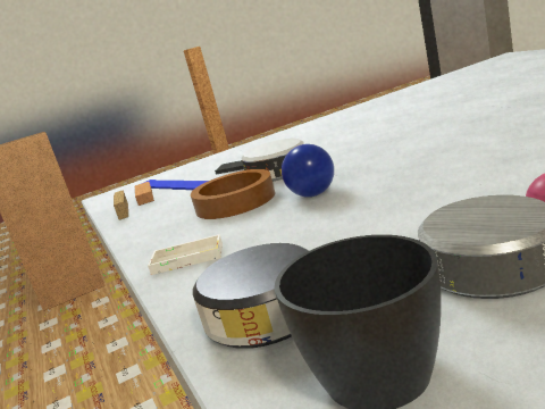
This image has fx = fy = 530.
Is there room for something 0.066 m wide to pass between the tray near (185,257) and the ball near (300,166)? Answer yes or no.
Yes
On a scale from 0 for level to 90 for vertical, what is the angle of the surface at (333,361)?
Approx. 80°
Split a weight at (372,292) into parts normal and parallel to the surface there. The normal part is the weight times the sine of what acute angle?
Approx. 11°
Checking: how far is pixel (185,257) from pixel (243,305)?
Approx. 0.173 m
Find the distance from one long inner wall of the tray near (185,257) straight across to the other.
Approx. 0.032 m
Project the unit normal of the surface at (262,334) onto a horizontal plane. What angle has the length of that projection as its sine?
Approx. 90°
